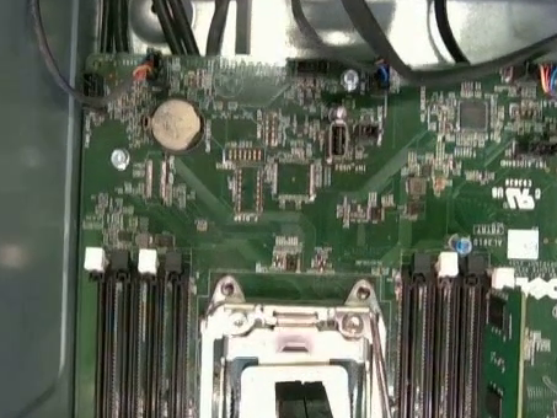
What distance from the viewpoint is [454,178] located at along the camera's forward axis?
203mm

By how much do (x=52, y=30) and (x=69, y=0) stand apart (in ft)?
0.067

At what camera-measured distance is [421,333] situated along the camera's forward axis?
0.656 ft

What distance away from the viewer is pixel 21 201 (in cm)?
16.1

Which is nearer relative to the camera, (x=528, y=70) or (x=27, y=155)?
(x=27, y=155)

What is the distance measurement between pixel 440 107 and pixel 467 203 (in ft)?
0.136

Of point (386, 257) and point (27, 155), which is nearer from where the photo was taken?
point (27, 155)

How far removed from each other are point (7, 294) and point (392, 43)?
181mm

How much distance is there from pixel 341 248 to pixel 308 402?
0.077m

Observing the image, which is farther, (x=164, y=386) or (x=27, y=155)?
(x=164, y=386)

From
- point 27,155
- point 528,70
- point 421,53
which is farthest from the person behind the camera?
point 421,53

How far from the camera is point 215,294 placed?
7.88 inches

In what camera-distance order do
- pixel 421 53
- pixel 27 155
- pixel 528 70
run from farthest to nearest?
1. pixel 421 53
2. pixel 528 70
3. pixel 27 155

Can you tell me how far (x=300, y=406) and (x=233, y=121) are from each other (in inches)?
4.53

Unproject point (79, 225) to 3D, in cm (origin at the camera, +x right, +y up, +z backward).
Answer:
(-8.3, -0.7, -20.1)

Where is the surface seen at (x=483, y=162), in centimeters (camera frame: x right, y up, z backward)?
(8.5, 1.9, -20.3)

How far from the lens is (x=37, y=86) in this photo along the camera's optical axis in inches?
6.65

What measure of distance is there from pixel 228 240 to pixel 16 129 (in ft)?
0.288

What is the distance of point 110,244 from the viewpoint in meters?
0.201

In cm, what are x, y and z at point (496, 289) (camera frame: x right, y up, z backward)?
(8.4, -3.1, -18.9)

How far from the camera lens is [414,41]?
21.5 centimetres

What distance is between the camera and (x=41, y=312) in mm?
177

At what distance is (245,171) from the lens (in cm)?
20.2
